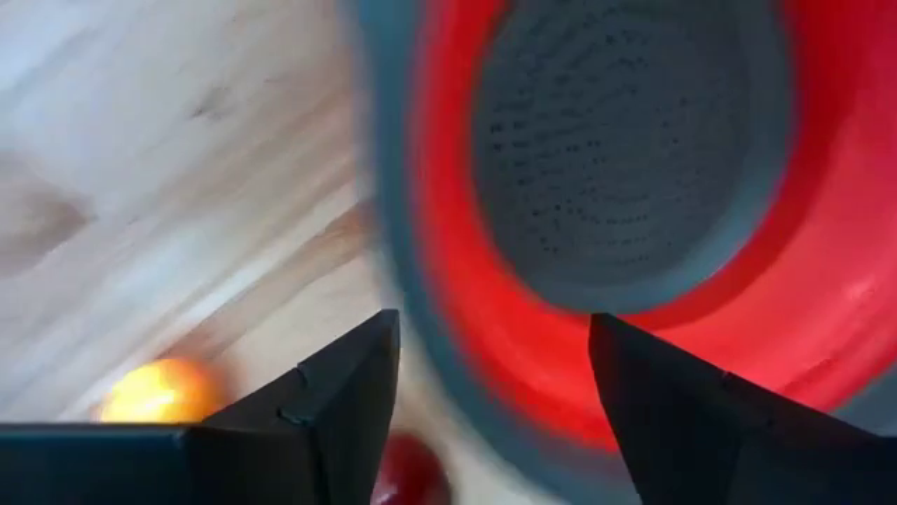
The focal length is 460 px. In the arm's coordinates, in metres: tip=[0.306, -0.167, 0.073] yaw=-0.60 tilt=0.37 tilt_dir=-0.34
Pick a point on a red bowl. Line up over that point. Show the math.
Red bowl: at (789, 317)
Where the gripper would land: (419, 268)
Error right in the picture ≈ 0.148 m
Error up in the picture ≈ -0.027 m
Picture right, in the arm's axes = (cos(yaw), sin(yaw)) = (cos(-0.60), sin(-0.60)) = (0.825, -0.565)
Picture up, in the arm's axes = (-sin(yaw), cos(yaw)) = (0.565, 0.825)
Move = error right × picture right + error up × picture up = 0.148 × (0.825, -0.565) + (-0.027) × (0.565, 0.825) = (0.107, -0.106) m
New position = tip + move = (0.306, -0.167) + (0.107, -0.106) = (0.413, -0.273) m
Distance to move = √(0.107² + (-0.106)²) = 0.151 m
Lined up before moving (within 0.02 m)? 0.151 ≥ 0.02, so no
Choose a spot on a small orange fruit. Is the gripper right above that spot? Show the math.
Small orange fruit: at (166, 392)
Where the gripper would land: (419, 268)
Error right in the picture ≈ -0.084 m
Error up in the picture ≈ -0.028 m
Picture right, in the arm's axes = (cos(yaw), sin(yaw)) = (cos(-0.60), sin(-0.60)) = (0.825, -0.565)
Picture up, in the arm's axes = (-sin(yaw), cos(yaw)) = (0.565, 0.825)
Move = error right × picture right + error up × picture up = -0.084 × (0.825, -0.565) + (-0.028) × (0.565, 0.825) = (-0.085, 0.024) m
New position = tip + move = (0.306, -0.167) + (-0.085, 0.024) = (0.221, -0.143) m
Distance to move = √((-0.085)² + 0.024²) = 0.088 m
Lined up (within 0.02 m)? 0.088 ≥ 0.02, so no
